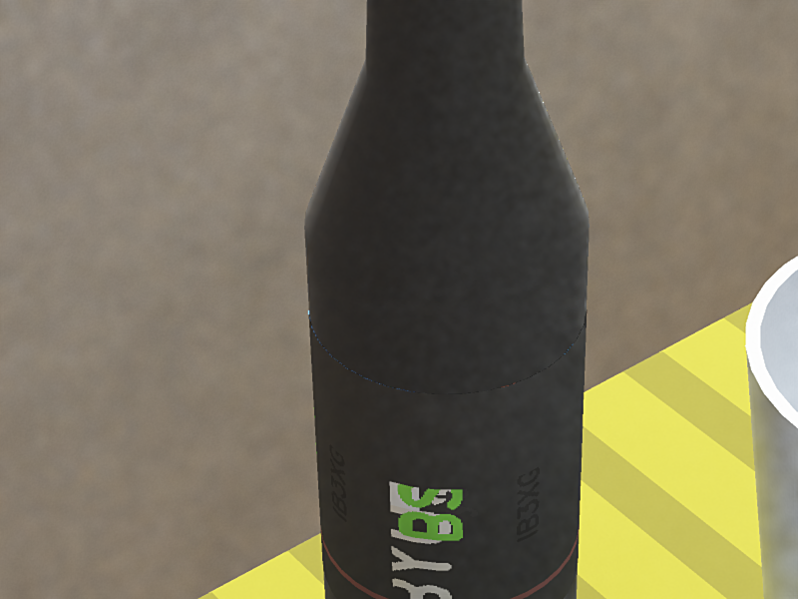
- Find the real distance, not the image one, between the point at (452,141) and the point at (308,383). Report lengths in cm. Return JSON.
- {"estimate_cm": 53.6}
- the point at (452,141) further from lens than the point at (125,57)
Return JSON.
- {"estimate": false}
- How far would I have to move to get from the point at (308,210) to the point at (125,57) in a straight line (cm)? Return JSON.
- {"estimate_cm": 36.3}
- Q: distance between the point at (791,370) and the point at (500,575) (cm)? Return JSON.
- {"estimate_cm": 8.3}
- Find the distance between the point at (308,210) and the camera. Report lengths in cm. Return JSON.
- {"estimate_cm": 51.4}
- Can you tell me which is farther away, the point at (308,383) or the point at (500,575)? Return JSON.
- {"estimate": "point at (308,383)"}
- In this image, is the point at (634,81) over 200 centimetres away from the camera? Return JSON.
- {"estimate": false}
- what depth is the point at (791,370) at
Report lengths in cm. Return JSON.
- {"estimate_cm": 55.8}
